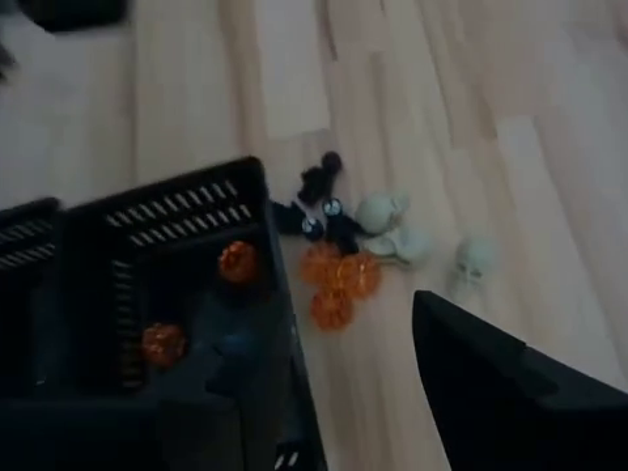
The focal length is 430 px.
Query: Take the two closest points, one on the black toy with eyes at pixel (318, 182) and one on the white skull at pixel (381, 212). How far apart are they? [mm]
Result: Approximately 23 mm.
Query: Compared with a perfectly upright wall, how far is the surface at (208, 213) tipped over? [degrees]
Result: Approximately 14 degrees.
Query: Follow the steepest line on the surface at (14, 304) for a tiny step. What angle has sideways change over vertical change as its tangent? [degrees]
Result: Approximately 89 degrees.
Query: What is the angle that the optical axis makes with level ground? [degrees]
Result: Approximately 70 degrees.
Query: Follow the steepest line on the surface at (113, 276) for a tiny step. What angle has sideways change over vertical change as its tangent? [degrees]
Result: Approximately 12 degrees.
